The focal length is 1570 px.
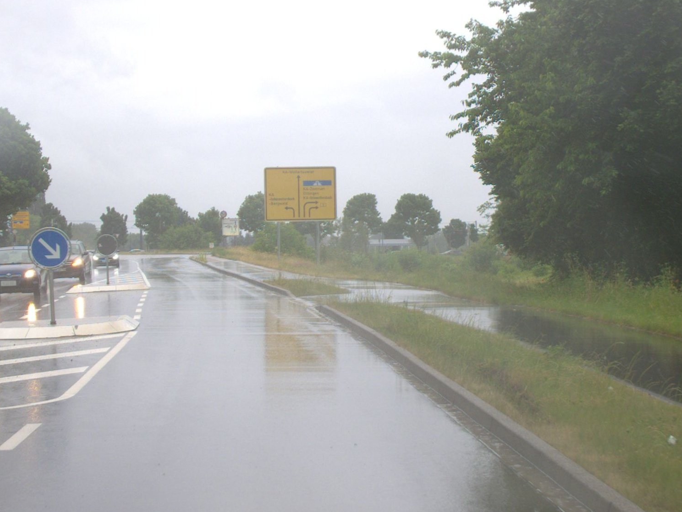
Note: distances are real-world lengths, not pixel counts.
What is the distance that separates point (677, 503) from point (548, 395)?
16.4 ft

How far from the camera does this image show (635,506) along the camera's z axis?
825 centimetres

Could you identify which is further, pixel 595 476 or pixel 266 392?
pixel 266 392

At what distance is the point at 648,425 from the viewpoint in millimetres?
11449

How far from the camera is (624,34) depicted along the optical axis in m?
32.8

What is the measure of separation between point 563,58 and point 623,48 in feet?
13.9

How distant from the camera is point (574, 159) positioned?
116 feet

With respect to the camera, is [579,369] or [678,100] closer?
[579,369]

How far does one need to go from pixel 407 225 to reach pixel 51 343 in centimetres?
5677

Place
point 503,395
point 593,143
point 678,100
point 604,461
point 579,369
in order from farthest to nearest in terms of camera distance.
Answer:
point 593,143
point 678,100
point 579,369
point 503,395
point 604,461

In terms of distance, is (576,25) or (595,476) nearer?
(595,476)

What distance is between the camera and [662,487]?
8.94 m

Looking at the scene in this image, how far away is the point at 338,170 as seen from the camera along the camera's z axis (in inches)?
3107

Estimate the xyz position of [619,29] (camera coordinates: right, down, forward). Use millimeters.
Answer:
(5710, -4611, 32263)

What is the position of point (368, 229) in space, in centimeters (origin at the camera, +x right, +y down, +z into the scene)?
(138, -131, 7898)

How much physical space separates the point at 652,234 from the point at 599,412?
1315 inches

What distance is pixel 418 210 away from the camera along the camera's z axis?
78707mm

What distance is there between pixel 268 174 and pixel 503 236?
19022 millimetres

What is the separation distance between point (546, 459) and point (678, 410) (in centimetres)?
275

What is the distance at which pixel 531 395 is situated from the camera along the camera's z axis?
45.4ft

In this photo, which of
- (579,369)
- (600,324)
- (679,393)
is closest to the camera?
(679,393)

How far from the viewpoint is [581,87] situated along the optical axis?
3448cm

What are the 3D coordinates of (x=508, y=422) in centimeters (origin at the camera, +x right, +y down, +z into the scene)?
(129, 127, 1212)
